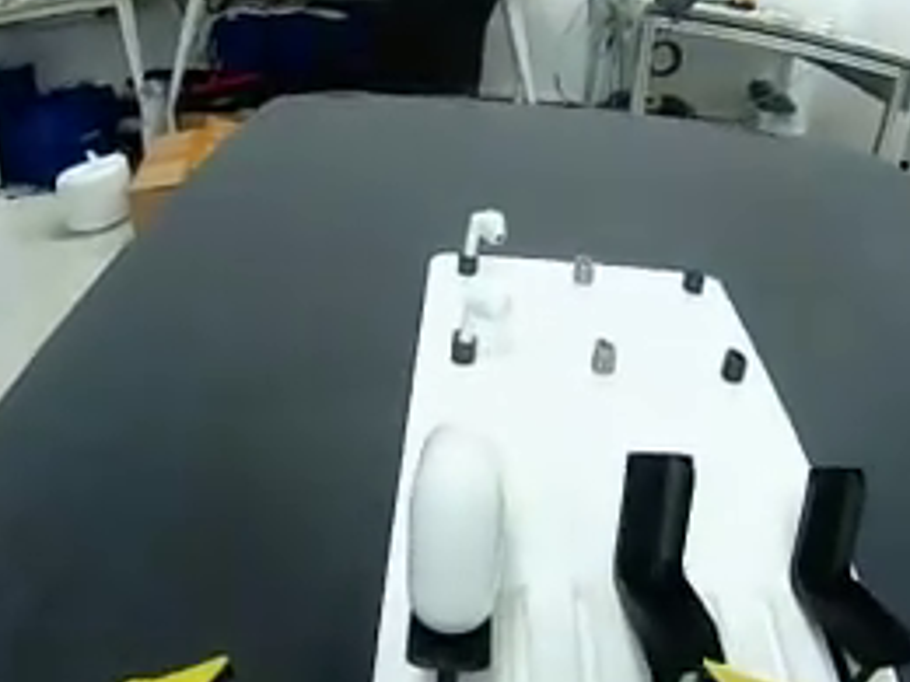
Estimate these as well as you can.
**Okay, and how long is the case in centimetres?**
5.2 cm

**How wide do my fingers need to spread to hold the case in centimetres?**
2.2 cm

